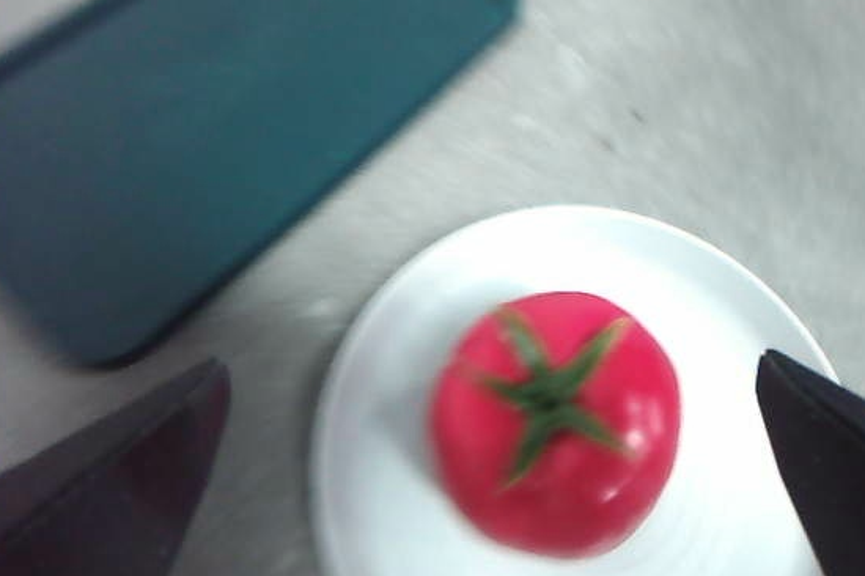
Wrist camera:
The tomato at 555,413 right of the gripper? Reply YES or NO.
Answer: YES.
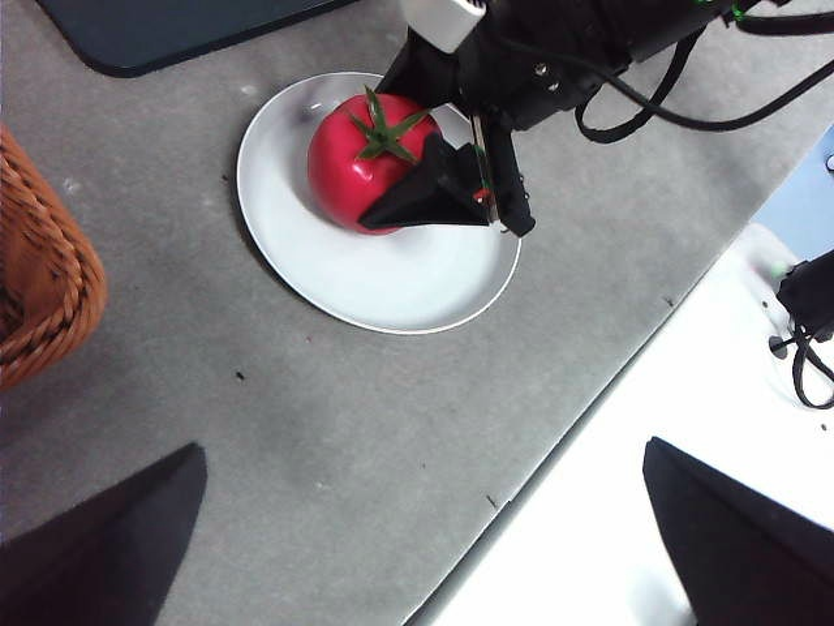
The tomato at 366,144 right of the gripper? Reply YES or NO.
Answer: NO.
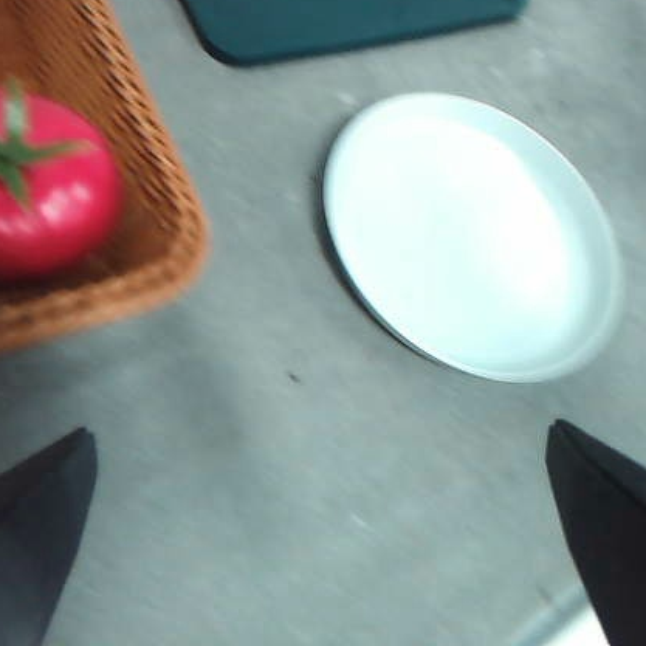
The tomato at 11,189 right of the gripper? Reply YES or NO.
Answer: NO.
